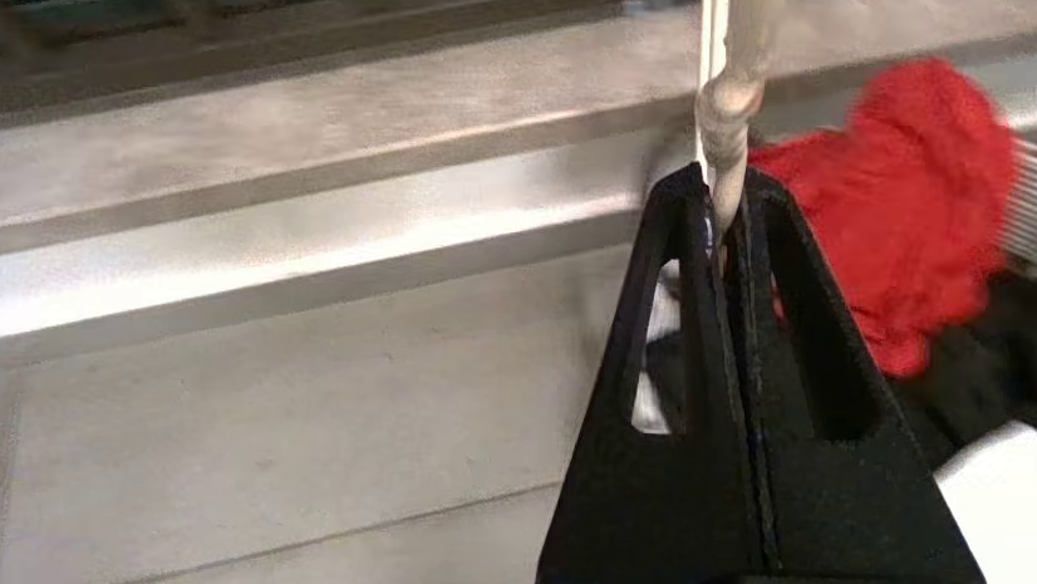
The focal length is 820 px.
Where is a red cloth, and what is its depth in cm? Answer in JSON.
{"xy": [898, 182], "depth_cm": 51.9}
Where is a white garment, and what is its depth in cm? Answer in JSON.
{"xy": [1003, 487], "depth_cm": 45.7}
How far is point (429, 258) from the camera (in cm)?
86.2
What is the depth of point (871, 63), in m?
0.70
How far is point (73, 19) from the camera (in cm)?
62.9
